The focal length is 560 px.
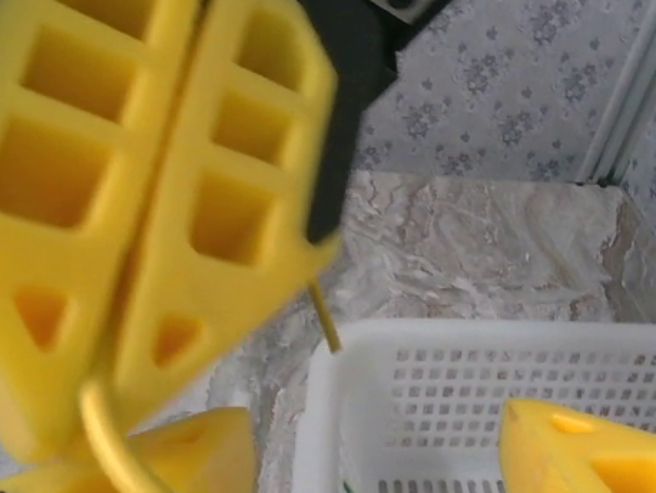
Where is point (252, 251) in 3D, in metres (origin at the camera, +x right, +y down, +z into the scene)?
(-0.010, 0.001, 0.075)

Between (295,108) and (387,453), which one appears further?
(387,453)

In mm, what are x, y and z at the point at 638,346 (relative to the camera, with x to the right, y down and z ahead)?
(185, 60, 322)

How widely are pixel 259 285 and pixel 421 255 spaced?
1.493 ft

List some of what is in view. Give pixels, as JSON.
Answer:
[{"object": "yellow cable", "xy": [125, 460]}]

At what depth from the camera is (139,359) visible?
2.47 inches

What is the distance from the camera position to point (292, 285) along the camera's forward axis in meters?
0.074

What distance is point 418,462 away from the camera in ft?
1.184

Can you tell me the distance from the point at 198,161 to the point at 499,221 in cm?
52.8

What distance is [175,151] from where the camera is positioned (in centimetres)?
6.6

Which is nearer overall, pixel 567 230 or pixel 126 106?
pixel 126 106

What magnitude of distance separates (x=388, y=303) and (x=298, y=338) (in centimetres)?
8.4

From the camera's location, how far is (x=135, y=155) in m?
0.064

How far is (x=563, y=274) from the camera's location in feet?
1.669

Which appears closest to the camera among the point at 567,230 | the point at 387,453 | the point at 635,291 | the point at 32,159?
the point at 32,159

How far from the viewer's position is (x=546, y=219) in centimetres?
56.7

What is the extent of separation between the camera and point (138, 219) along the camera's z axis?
66 mm

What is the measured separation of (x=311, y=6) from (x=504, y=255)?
477 mm
